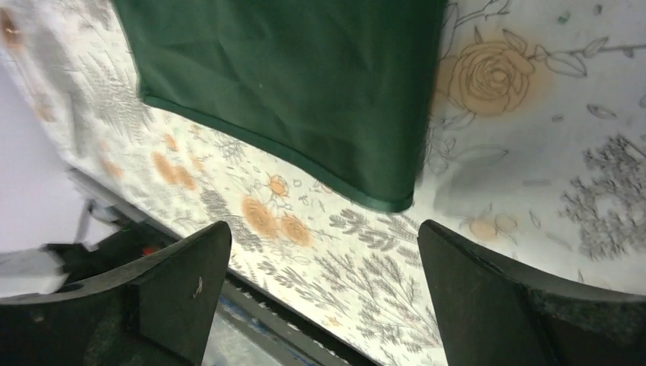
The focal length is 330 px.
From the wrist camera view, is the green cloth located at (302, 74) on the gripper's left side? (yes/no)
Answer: yes
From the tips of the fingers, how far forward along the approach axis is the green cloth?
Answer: approximately 6.6 cm
